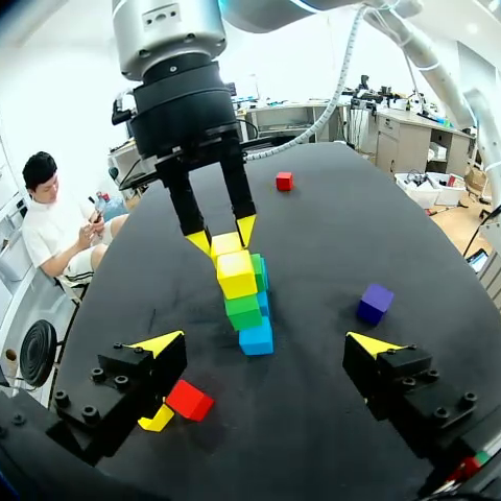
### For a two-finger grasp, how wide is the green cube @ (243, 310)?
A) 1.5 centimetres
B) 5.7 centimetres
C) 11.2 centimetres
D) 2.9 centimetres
D) 2.9 centimetres

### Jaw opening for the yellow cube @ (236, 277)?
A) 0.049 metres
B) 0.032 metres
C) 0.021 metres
B) 0.032 metres

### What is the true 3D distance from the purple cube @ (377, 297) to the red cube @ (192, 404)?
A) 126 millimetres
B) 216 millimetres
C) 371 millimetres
B) 216 millimetres

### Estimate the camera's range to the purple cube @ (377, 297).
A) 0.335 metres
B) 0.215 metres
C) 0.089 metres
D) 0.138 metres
B) 0.215 metres

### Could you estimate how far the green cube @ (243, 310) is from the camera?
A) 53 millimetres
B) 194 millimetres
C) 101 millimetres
B) 194 millimetres

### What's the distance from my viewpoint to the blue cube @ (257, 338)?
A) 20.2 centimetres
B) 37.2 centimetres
A) 20.2 centimetres

